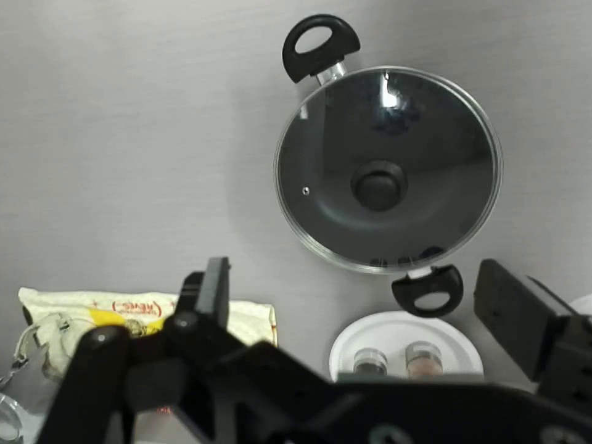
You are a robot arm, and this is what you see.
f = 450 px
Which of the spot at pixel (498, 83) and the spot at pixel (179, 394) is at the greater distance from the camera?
the spot at pixel (498, 83)

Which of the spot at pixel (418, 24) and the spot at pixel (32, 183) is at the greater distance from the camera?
the spot at pixel (32, 183)

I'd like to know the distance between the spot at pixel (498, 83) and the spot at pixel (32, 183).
around 29.0 inches

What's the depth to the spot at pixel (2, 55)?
around 26.8 inches

